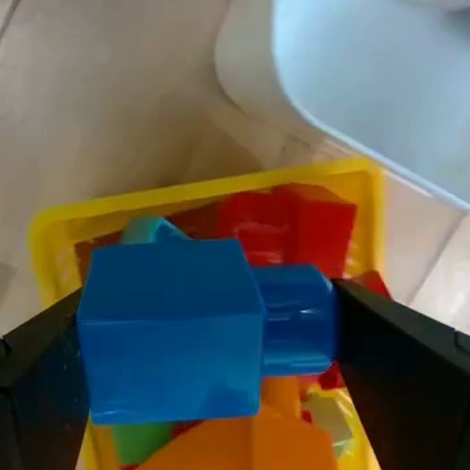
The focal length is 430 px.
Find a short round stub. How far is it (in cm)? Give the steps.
Position in the image: (303, 320)
Edges: (292, 265), (298, 374)
Size in pixels = √((298 - 292)² + (374 - 265)²) = 109 px
Real size ≈ 2.5 cm
Distance from the camera = focal length × real size / size in pixels = 430 × 2.5 / 109 = 9.9 cm
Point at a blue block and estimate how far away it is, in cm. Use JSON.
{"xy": [169, 325], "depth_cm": 8.3}
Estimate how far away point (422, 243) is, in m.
0.22
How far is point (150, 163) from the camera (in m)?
0.18
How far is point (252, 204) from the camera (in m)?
0.13
